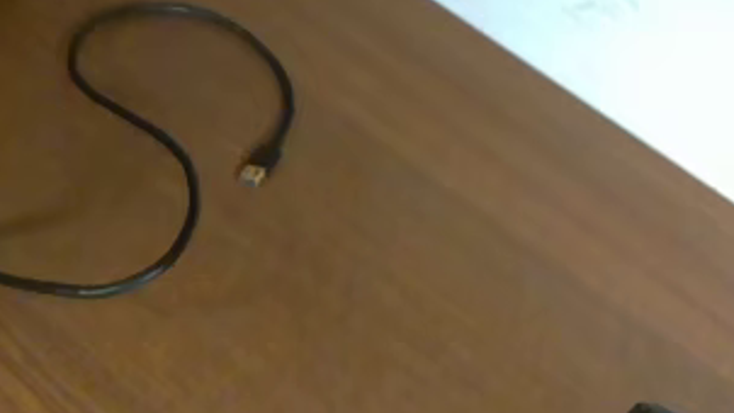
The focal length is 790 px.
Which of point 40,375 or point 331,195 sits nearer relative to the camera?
point 40,375

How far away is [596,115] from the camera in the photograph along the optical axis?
62.0cm

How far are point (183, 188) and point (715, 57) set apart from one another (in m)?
0.36

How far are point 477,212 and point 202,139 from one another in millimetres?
184

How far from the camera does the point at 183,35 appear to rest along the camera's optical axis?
51.0 cm

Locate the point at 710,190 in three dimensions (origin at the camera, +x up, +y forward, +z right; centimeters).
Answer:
(1.3, 62.4, 25.0)

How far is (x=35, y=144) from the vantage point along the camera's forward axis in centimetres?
42.9

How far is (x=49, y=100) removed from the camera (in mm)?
446

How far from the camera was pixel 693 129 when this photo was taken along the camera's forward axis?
1.966ft

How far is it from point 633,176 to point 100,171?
0.38 meters

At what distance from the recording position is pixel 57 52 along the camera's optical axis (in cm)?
46.5

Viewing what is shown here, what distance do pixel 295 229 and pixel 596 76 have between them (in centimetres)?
27.2

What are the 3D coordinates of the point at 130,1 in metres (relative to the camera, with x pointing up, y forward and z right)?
(0.138, 0.507, -0.159)

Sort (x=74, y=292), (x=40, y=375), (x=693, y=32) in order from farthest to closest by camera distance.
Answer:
(x=693, y=32), (x=74, y=292), (x=40, y=375)

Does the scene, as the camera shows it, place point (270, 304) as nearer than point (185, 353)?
No

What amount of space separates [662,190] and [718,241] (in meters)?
0.05

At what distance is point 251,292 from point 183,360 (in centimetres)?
5.6

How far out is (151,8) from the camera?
509 mm

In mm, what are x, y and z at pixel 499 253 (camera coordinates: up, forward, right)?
(-29, 519, 81)

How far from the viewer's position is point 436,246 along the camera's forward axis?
19.83 inches

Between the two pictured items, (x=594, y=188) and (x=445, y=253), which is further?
(x=594, y=188)

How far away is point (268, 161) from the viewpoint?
485 mm

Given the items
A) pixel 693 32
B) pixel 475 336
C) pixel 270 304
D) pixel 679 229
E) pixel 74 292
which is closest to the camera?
pixel 74 292
